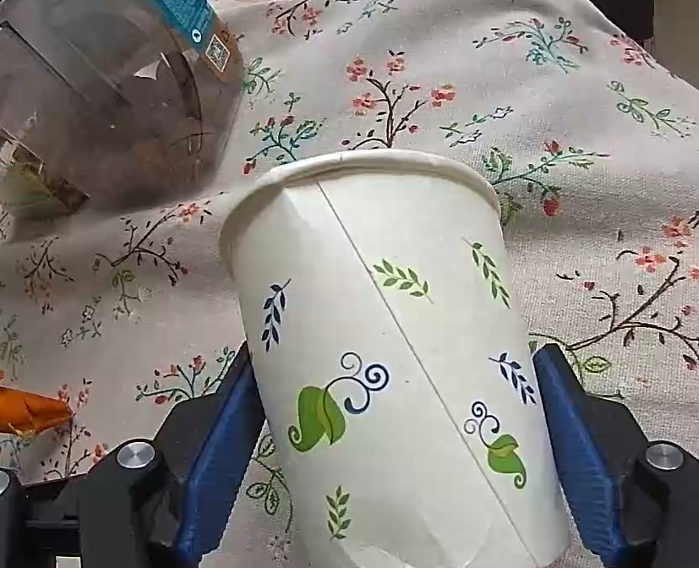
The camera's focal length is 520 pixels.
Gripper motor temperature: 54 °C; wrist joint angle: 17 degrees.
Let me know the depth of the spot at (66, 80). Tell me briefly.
About 18.4 cm.
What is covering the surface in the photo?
A pale cloth printed with small flowers and branches covers the surface.
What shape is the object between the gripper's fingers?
It is a round, tapered cylinder with a rolled rim at its wider end.
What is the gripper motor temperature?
The gripper motor temperature is 54 °C.
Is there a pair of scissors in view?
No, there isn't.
